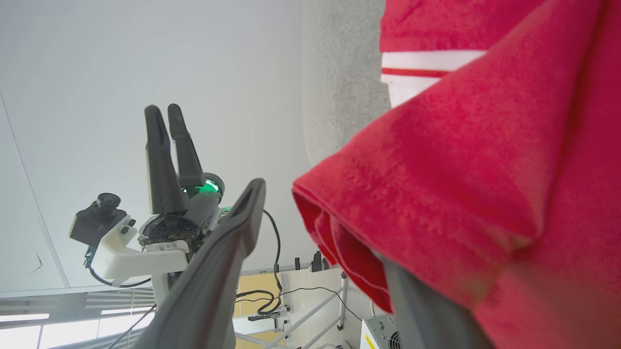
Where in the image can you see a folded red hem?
[460,146]

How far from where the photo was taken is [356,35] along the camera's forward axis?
0.21 metres

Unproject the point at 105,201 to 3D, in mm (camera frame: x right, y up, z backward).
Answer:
(-186, -27, -210)

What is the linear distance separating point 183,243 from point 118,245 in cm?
5.9

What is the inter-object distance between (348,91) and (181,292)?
0.747ft

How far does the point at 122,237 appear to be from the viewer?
0.674 ft

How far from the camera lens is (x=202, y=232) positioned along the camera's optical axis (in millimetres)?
200

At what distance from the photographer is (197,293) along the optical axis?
58 millimetres

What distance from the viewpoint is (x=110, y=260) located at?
175 millimetres

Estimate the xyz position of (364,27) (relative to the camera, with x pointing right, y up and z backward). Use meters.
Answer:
(0.048, 0.124, -0.201)

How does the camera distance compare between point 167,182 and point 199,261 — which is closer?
point 199,261

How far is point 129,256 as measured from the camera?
6.87 inches

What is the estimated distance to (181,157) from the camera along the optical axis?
0.795ft

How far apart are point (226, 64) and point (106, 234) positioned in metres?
0.53

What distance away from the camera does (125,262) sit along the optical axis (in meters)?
0.17

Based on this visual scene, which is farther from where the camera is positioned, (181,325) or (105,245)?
(105,245)

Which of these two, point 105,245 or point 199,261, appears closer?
point 199,261

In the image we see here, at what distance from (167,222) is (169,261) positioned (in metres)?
0.03
